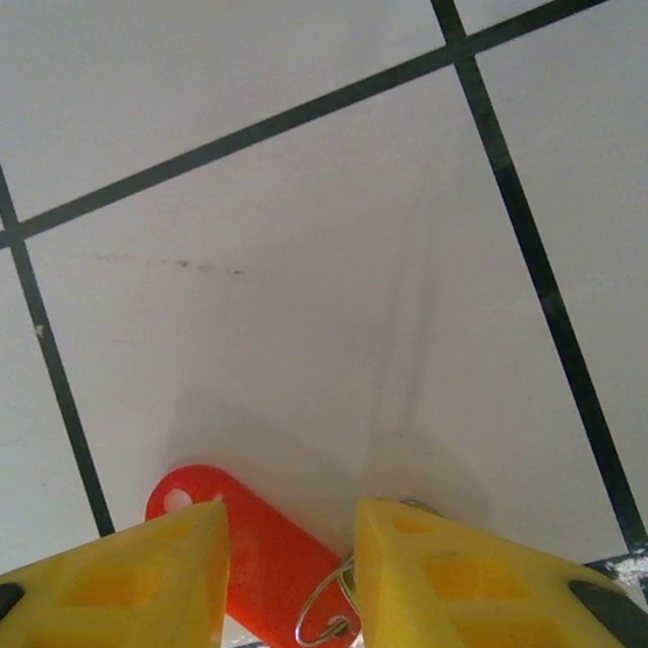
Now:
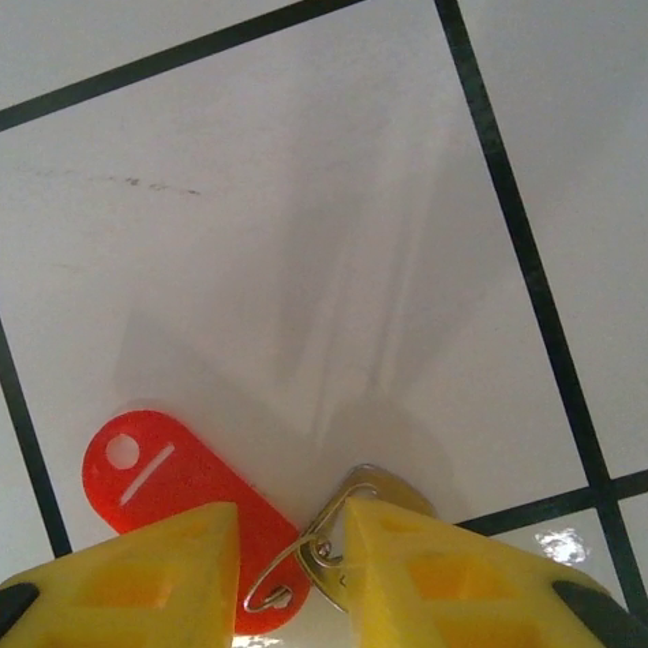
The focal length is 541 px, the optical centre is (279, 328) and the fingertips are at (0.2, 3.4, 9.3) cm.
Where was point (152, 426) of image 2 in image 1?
[204, 479]
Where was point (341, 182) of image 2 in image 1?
[374, 257]
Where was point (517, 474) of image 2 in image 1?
[554, 528]
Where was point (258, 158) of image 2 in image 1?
[296, 239]
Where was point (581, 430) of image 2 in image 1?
[614, 482]
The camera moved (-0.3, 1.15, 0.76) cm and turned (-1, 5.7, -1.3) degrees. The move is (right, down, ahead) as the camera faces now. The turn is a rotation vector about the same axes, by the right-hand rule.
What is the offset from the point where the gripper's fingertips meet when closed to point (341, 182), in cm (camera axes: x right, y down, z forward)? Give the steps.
In image 1: (374, 257)
Lens distortion: small
With the camera's turn undone = (374, 257) rotated by (1, -5.7, 1.3) degrees = (321, 250)
Shift in y = 250 − 182 = 68 px
Pixels from centre = 250 − 328 = -78 px
Depth = (focal length × move down − pixels from centre × move ahead) ÷ shift = (541 × 1.15 − (-78) × 0.76) ÷ 68 = (622.15 − (-59.28)) ÷ 68 = 681.43 ÷ 68 = 10.0 cm
Right of the camera = (x − centre x) × depth ÷ focal length = (341 − 279) × 10.0 ÷ 541 = 1.1 cm
Down from the camera = (y − centre y) × depth ÷ focal length = (182 − 328) × 10.0 ÷ 541 = -2.7 cm
From the fingertips = (right, down, depth) − fingertips = (1.1, -2.7, 10.0) − (0.2, 3.4, 9.3) = (0.9, -6.1, 0.7) cm
Between the fingers? no
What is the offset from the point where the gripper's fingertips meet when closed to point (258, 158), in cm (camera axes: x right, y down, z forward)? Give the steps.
In image 1: (296, 239)
Lens distortion: small
With the camera's turn undone = (296, 239) rotated by (1, -5.7, 1.3) degrees = (244, 229)
Shift in y = 229 − 158 = 71 px
Pixels from centre = 229 − 328 = -99 px
Depth = (focal length × move down − pixels from centre × move ahead) ÷ shift = (541 × 1.15 − (-99) × 0.76) ÷ 71 = (622.15 − (-75.24)) ÷ 71 = 697.39 ÷ 71 = 9.8 cm
Right of the camera = (x − centre x) × depth ÷ focal length = (258 − 279) × 9.8 ÷ 541 = -0.4 cm
Down from the camera = (y − centre y) × depth ÷ focal length = (158 − 328) × 9.8 ÷ 541 = -3.1 cm
From the fingertips = (right, down, depth) − fingertips = (-0.4, -3.1, 9.8) − (0.2, 3.4, 9.3) = (-0.6, -6.5, 0.5) cm
Between the fingers? no
